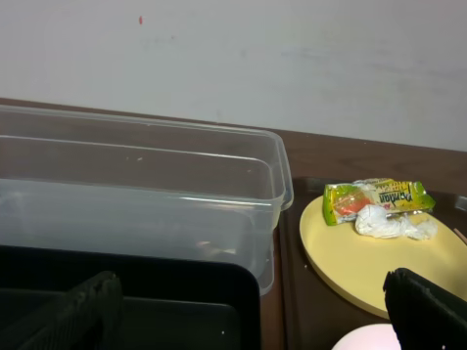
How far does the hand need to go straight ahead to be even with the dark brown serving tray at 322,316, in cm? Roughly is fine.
12 cm
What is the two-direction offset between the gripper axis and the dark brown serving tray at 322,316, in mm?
Right 61 mm and down 158 mm
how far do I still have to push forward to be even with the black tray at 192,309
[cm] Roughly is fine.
12 cm
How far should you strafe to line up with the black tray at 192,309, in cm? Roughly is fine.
Left 5 cm
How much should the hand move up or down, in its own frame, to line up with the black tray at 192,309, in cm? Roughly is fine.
Down 15 cm
